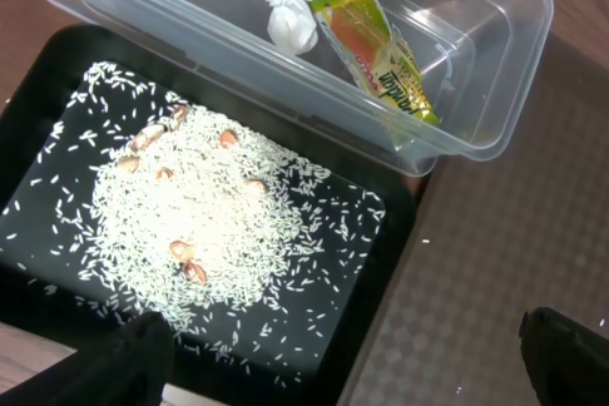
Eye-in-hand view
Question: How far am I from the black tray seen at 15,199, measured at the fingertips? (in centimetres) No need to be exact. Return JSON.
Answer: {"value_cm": 28}

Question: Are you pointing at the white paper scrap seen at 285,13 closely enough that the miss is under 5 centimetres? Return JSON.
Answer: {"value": false}

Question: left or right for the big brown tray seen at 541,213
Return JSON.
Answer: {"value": "right"}

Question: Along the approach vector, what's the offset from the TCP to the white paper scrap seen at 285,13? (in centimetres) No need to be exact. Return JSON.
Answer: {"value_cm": 25}

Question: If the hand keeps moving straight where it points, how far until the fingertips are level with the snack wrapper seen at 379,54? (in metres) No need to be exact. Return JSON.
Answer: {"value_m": 0.27}

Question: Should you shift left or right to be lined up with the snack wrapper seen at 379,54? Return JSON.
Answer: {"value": "right"}

